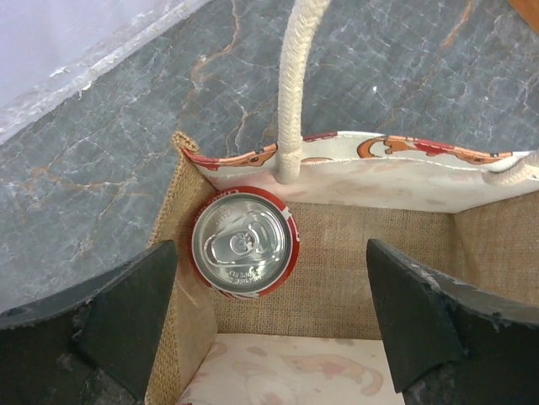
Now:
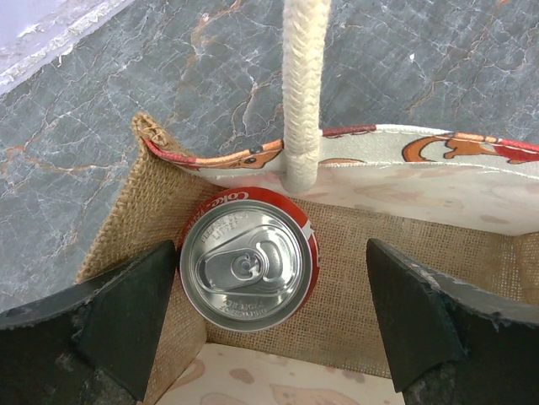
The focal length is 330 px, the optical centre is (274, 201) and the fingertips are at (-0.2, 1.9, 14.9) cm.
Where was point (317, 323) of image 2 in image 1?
[309, 304]
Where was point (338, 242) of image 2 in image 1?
[318, 234]
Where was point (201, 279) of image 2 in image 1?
[209, 257]
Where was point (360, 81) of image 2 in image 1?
[333, 109]
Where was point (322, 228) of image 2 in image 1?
[303, 224]
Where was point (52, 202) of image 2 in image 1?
[71, 214]
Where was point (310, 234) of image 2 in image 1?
[288, 216]
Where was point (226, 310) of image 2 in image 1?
[229, 279]
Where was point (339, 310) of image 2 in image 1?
[326, 290]
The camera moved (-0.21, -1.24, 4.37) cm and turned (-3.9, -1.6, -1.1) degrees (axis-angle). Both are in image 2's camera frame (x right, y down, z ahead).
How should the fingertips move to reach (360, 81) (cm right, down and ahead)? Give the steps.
In image 1: (333, 109)
Lens distortion: small, but the point shifts too little to triangulate reliably
Depth ≈ 24.9 cm
Right of the camera = (x - centre x) * depth / focal length = (360 - 274) * 24.9 / 330 = 6.5 cm
Down from the camera = (y - centre y) * depth / focal length = (81 - 201) * 24.9 / 330 = -9.1 cm
Offset = (right, down, depth) - fingertips = (6.5, -9.1, 24.9) - (-0.2, 1.9, 14.9) = (6.7, -11.0, 10.0) cm
If I closed now, would that point be between the fingertips? no
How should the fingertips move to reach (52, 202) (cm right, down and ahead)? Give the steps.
In image 1: (71, 214)
Lens distortion: small
With the camera's turn undone = (71, 214) rotated by (3.9, 1.6, 1.1) degrees = (83, 188)
Parallax in x = 83 - 52 = 31 px
Pixels from centre = 83 - 274 = -191 px
Depth = (focal length * move right - pixels from centre * move ahead) / parallax = (330 * (-0.21) - (-191) * 4.37) / 31 = (-69.3 - (-834.67)) / 31 = 765.37 / 31 = 24.7 cm
Right of the camera ≈ -16.9 cm
Down from the camera ≈ 0.1 cm
Offset = (right, down, depth) - fingertips = (-16.9, 0.1, 24.7) - (-0.2, 1.9, 14.9) = (-16.7, -1.8, 9.8) cm
If I closed now, would that point be between the fingertips? no
